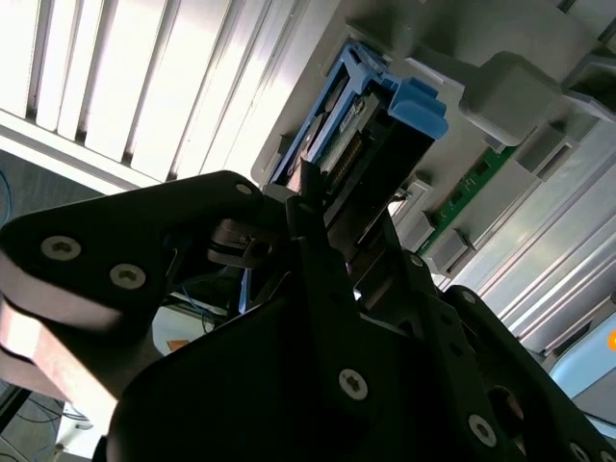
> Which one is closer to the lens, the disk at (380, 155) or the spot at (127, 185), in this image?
Looks like the disk at (380, 155).
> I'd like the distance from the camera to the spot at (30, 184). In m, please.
Estimated at 1.263 m.
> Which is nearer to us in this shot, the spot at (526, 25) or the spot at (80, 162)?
That would be the spot at (526, 25).
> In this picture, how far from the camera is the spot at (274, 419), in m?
Looks like 0.061 m.
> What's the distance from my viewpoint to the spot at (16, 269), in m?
It's about 0.061 m away.
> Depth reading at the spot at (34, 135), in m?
The depth is 0.312 m.
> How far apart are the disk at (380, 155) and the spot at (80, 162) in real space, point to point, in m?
About 0.299 m, straight-line.
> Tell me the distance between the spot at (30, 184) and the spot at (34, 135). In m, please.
Looks like 1.184 m.
